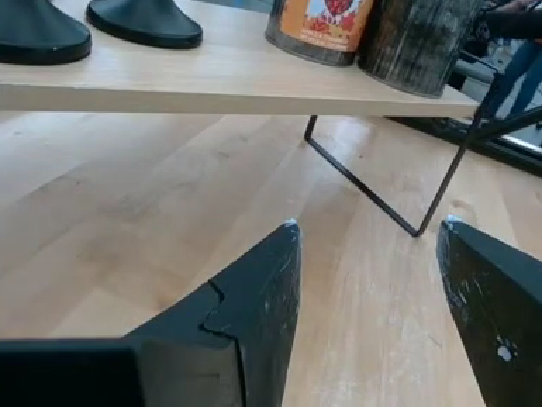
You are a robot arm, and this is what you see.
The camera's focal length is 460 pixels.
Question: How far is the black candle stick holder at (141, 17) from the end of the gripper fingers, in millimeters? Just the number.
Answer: 213

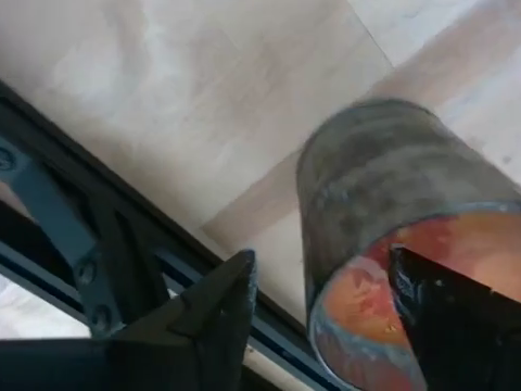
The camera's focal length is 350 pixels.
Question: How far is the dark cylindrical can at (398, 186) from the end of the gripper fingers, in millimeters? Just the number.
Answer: 33

